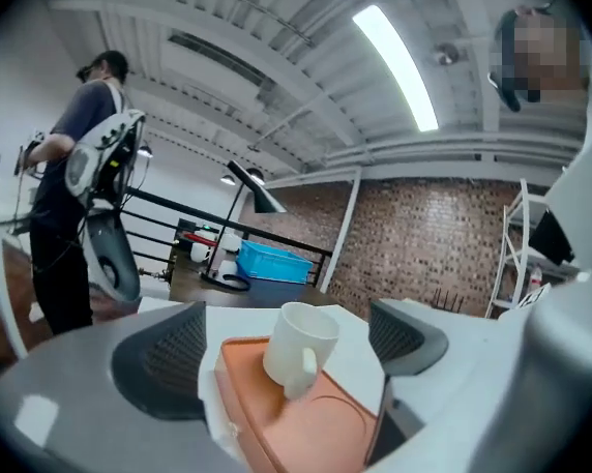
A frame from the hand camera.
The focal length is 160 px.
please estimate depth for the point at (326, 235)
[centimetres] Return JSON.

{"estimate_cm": 300.7}

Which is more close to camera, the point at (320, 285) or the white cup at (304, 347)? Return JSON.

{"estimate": "white cup at (304, 347)"}

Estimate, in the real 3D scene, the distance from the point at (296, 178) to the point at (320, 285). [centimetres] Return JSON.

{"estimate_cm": 282.0}

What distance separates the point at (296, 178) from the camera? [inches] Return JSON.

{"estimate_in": 161.0}

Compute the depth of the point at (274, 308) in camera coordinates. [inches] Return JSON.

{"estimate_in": 21.4}

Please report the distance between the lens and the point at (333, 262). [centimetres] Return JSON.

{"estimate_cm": 260.6}

